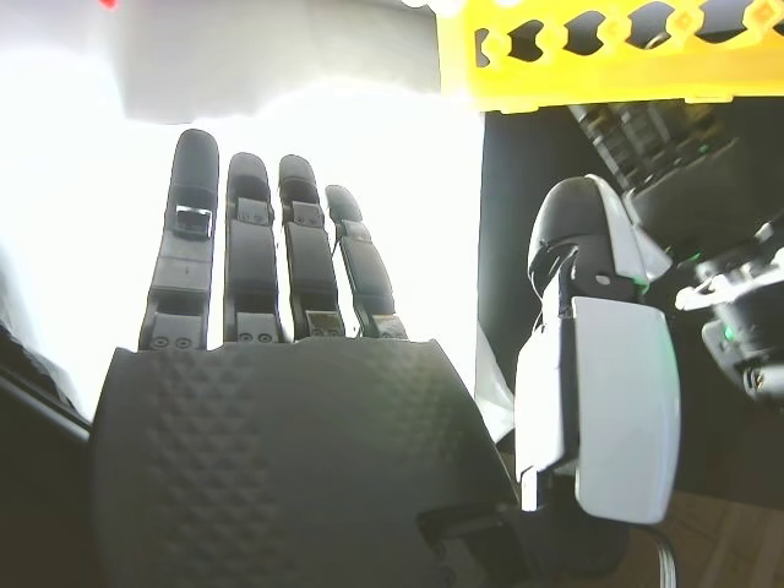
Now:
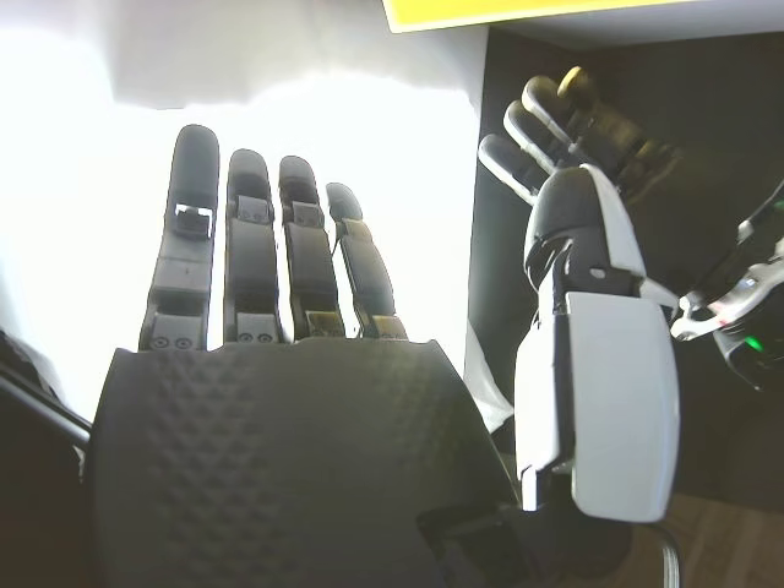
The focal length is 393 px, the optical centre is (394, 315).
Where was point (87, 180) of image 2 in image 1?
[100, 195]
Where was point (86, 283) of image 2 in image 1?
[100, 295]
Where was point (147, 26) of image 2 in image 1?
[155, 43]
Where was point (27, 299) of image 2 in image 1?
[44, 312]
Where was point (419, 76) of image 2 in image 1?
[422, 82]
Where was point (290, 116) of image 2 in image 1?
[296, 126]
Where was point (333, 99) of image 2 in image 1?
[338, 108]
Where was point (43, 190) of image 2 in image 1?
[58, 205]
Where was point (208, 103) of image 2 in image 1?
[216, 116]
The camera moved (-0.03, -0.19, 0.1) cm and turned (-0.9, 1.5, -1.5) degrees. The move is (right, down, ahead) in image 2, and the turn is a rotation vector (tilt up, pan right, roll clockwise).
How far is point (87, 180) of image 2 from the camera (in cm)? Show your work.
Same point in image 1: (100, 195)
Lens distortion: too large to triangulate
Depth by eye: about 30.9 cm
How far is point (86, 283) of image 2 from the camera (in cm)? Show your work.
Same point in image 1: (100, 295)
Lens distortion: too large to triangulate
Depth by eye: about 32.8 cm
